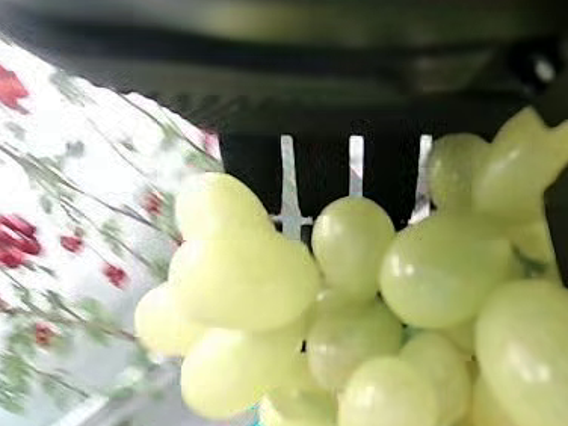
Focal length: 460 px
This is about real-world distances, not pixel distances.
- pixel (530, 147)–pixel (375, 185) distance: 6.3 cm
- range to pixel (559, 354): 5.4 cm
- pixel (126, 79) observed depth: 6.6 cm
